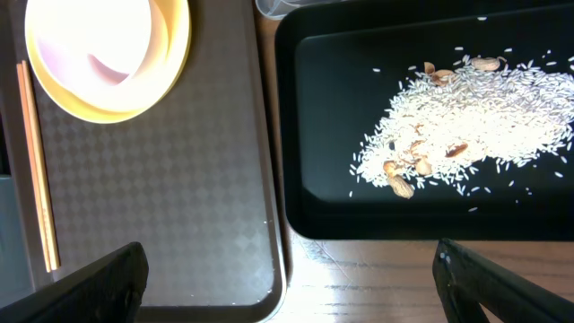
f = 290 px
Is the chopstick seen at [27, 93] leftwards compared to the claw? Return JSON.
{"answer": true}
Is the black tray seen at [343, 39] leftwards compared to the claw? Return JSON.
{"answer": false}
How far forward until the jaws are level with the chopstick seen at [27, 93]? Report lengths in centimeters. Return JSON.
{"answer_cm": 25.3}
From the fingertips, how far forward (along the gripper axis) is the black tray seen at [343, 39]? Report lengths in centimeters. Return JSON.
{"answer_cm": 21.0}
